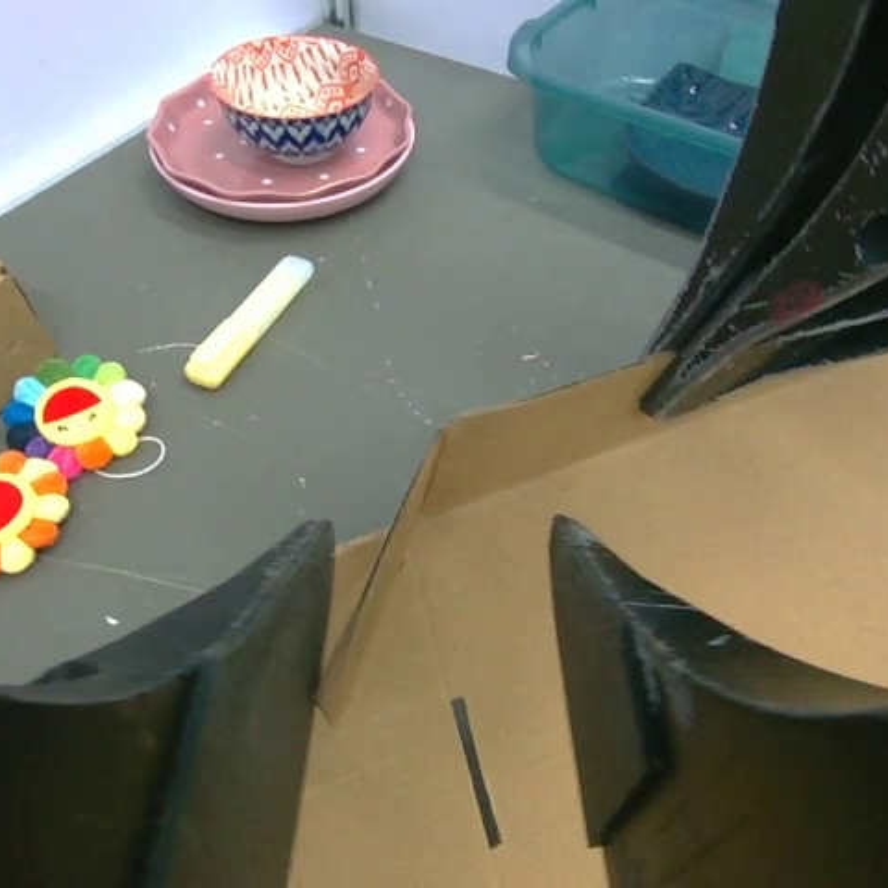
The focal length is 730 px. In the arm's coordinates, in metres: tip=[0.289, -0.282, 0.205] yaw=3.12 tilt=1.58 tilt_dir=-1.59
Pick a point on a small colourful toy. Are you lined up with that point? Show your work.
Small colourful toy: pixel (73, 415)
Where the gripper would land if lowered straight down: (439, 794)
Gap right in the image ≈ -0.197 m
Gap up in the image ≈ 0.177 m
Image right, in the arm's axes = (cos(yaw), sin(yaw)) = (cos(3.12), sin(3.12)) = (-1.000, 0.022)
Image up, in the arm's axes = (-sin(yaw), cos(yaw)) = (-0.022, -1.000)
Move = gap right × image right + gap up × image up = -0.197 × (-1.000, 0.022) + 0.177 × (-0.022, -1.000) = (0.193, -0.181) m
Goal = tip + move = (0.289, -0.282) + (0.193, -0.181) = (0.482, -0.463) m
Length of the move = √(0.193² + (-0.181)²) = 0.265 m
Lined up (within 0.02 m)? 0.265 ≥ 0.02, so no
